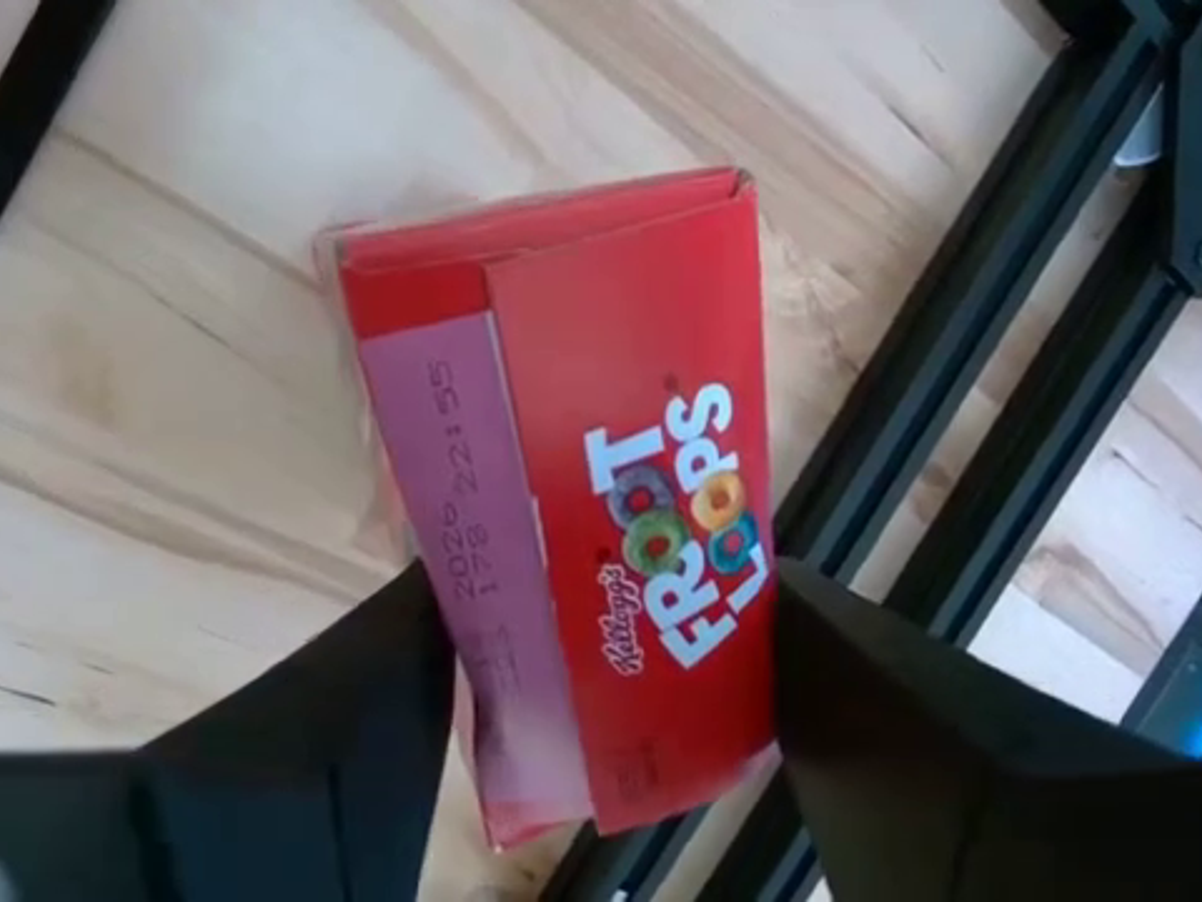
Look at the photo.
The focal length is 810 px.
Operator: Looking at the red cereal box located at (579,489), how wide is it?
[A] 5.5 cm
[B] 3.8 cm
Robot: B
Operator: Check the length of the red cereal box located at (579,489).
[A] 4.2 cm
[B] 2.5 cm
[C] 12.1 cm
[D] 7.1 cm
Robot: D
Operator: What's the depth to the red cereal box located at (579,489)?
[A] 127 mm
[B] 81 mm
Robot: B
